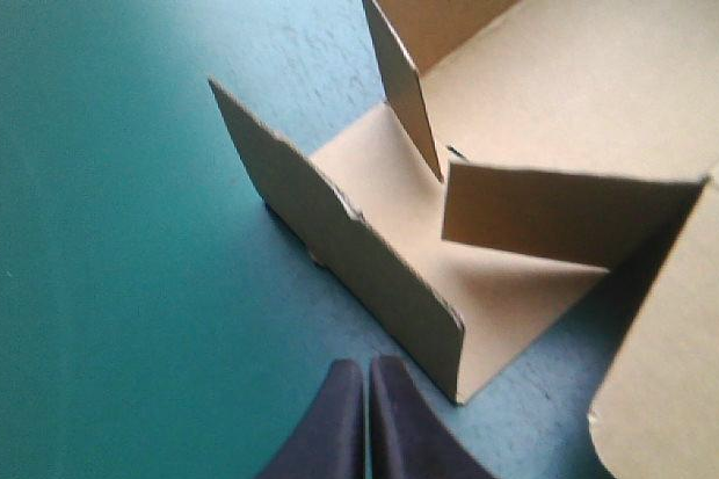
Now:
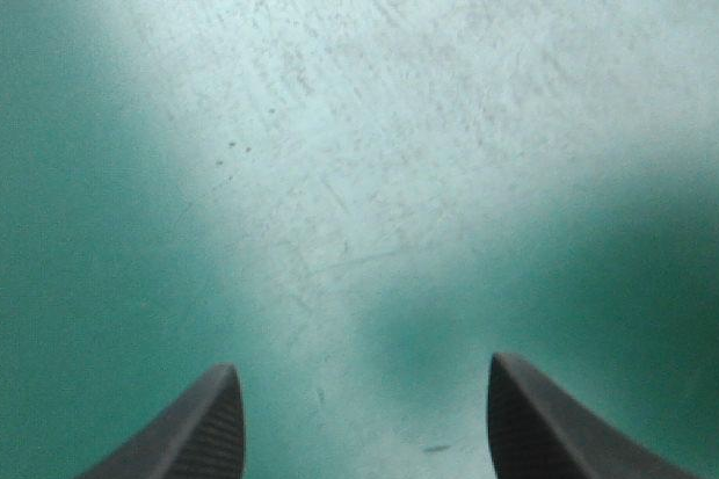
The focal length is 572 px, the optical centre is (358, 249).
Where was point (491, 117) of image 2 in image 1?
hidden
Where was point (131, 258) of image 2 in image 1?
[253, 328]
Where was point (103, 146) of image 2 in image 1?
[222, 219]
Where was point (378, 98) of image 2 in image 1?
hidden
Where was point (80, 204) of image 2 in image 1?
[206, 275]
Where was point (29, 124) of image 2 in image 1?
[156, 196]
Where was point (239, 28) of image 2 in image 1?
[336, 99]
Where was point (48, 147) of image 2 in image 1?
[174, 219]
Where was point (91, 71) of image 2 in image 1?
[205, 143]
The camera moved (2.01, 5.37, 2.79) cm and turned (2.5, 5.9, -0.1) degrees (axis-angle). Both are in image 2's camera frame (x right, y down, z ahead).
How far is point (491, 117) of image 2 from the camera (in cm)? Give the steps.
In image 1: hidden, so can't triangulate
Depth ~ 30.0 cm
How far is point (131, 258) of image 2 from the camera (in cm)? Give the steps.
In image 1: (253, 328)
Lens distortion: small
With the camera's turn undone = (253, 328) rotated by (-2.5, -5.9, 0.1) degrees = (190, 356)
Disparity in y = 356 - 258 = 98 px
Pixels from centre = 356 - 249 = 107 px
Depth = (focal length * move down - pixels from centre * move ahead) / disparity = (572 * 5.37 - 107 * 2.79) / 98 = (3071.64 - 298.53) / 98 = 2773.11 / 98 = 28.3 cm
